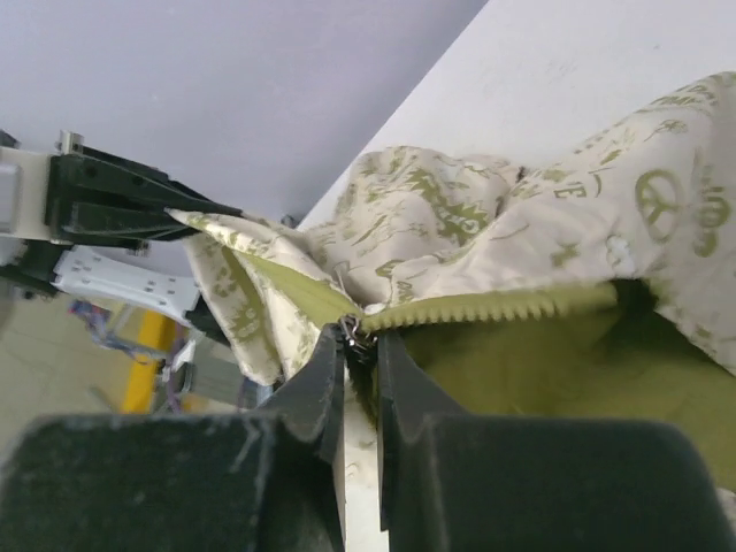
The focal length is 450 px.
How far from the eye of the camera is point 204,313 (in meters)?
0.597

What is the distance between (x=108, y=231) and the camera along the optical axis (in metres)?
0.327

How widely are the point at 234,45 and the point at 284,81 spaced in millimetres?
94

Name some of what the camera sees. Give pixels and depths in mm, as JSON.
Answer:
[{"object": "little metal zipper slider", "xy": [354, 331], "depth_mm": 131}]

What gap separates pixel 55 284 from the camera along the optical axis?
23.10 inches

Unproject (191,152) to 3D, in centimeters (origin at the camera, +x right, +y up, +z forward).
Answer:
(-32.1, 22.9, 80.1)

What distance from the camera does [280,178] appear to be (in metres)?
0.870

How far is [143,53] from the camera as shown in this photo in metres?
0.683

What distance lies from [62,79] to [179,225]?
0.539m

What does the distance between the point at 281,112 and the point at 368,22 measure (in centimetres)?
20.7

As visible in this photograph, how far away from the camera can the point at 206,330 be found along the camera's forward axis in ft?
2.015

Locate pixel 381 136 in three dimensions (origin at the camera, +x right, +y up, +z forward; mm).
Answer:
(19, 237, 741)

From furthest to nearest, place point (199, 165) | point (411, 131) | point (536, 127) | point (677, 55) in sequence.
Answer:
point (199, 165) > point (411, 131) > point (536, 127) > point (677, 55)

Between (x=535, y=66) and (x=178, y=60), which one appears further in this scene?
(x=178, y=60)

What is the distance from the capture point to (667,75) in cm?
37.3

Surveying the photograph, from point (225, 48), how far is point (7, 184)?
1.674ft

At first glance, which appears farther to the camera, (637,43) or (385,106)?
(385,106)

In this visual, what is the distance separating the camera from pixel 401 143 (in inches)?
26.51
